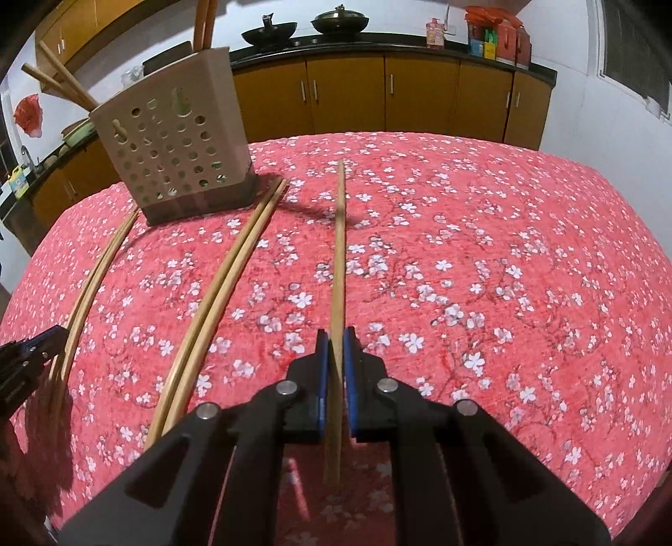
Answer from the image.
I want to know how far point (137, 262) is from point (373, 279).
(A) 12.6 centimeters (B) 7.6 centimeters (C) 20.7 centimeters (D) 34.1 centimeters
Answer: C
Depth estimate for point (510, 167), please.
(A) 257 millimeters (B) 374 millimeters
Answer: A
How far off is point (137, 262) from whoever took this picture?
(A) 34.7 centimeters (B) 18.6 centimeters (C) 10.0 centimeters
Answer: B
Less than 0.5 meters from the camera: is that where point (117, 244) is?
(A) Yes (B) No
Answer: A
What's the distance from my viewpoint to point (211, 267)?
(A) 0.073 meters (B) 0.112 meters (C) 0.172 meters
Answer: C
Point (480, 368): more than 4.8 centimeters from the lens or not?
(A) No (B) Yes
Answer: B
